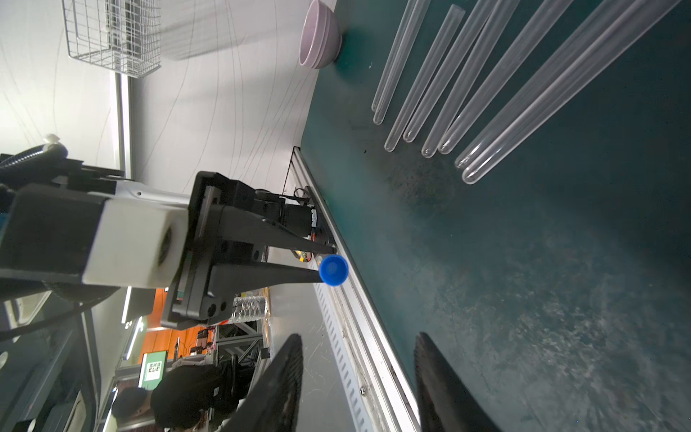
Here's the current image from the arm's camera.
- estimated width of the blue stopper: 2 centimeters
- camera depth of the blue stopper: 17 centimeters
